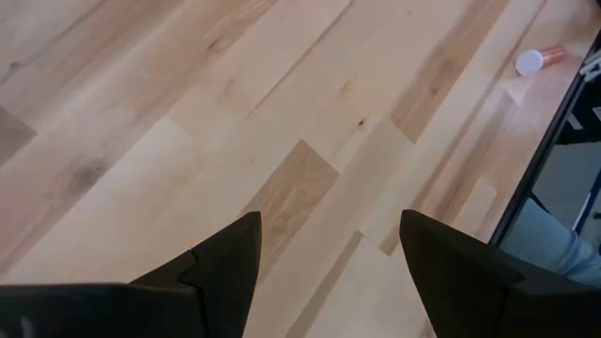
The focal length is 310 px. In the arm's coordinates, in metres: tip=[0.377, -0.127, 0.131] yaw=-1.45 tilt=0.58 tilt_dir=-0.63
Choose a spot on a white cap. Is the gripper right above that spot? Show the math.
White cap: at (531, 60)
Where the gripper would land: (246, 207)
Gap right in the image ≈ 0.322 m
Gap up in the image ≈ 0.161 m
Image right, in the arm's axes = (cos(yaw), sin(yaw)) = (cos(-1.45), sin(-1.45)) = (0.121, -0.993)
Image up, in the arm's axes = (-sin(yaw), cos(yaw)) = (0.993, 0.121)
Move = gap right × image right + gap up × image up = 0.322 × (0.121, -0.993) + 0.161 × (0.993, 0.121) = (0.199, -0.300) m
Goal = tip + move = (0.377, -0.127) + (0.199, -0.300) = (0.576, -0.427) m
Distance to move = √(0.199² + (-0.300)²) = 0.360 m
Lined up (within 0.02 m)? 0.360 ≥ 0.02, so no
